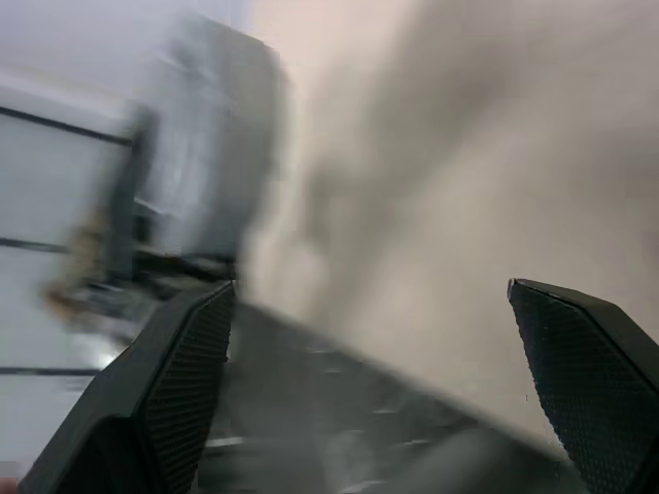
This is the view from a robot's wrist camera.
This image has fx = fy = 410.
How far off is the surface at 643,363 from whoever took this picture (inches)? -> About 2.4 inches from the camera.
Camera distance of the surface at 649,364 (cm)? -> Roughly 6.2 centimetres.
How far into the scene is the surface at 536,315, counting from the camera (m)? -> About 0.088 metres from the camera.
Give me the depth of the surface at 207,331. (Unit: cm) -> Around 7.9 centimetres.
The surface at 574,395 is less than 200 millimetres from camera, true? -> yes
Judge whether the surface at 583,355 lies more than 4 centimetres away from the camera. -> yes
